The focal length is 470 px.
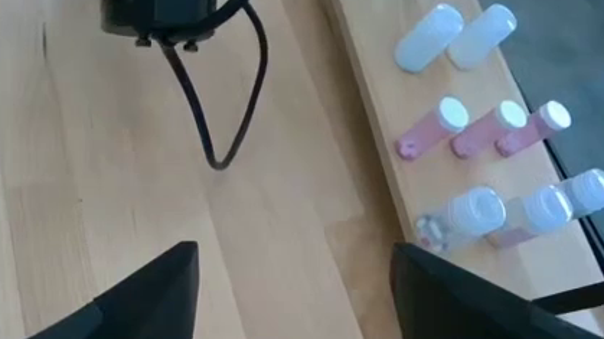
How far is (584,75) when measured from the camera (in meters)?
2.422

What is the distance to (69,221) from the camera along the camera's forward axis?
31.7cm

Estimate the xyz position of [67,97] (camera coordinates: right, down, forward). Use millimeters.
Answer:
(-186, -57, 354)

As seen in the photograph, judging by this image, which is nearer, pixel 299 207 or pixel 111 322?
pixel 111 322

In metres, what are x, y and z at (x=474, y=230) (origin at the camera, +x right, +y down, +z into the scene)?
(0.121, 0.043, 0.342)

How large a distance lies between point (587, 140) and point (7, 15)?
7.774ft

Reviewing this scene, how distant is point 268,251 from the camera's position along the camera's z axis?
1.228 ft

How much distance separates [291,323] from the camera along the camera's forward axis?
357 mm

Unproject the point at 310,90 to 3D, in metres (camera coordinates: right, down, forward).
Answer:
(0.007, -0.078, 0.465)

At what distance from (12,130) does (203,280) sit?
0.180m

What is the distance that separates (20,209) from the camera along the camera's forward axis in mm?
306

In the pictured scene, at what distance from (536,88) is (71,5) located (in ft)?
7.258

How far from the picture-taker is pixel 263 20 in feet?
1.569

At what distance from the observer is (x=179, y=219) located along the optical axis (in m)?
0.353

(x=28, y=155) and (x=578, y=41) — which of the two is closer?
(x=28, y=155)

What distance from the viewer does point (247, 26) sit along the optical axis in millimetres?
466

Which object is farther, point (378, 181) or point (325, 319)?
point (378, 181)

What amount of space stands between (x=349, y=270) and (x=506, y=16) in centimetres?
28.1

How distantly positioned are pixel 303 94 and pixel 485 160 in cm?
18.1

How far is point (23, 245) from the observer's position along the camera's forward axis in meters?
0.298

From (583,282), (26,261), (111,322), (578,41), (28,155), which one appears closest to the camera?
(111,322)

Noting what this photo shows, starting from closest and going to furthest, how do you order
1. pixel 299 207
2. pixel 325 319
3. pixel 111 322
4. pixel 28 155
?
pixel 111 322, pixel 28 155, pixel 325 319, pixel 299 207

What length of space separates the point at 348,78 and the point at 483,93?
5.44 inches
